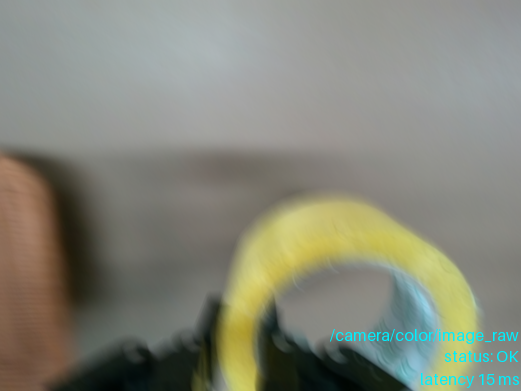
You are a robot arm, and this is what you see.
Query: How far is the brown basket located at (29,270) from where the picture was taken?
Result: 24.3 cm
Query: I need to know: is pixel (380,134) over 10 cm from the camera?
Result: yes
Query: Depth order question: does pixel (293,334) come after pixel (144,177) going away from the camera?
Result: yes
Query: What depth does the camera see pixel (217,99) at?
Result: 26.4 cm
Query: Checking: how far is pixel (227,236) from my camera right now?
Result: 29.9 cm
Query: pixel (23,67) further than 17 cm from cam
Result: yes
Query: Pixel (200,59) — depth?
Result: 25.3 cm
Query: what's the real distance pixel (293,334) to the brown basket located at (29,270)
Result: 24.6 cm
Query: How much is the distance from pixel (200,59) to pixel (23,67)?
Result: 13.3 cm
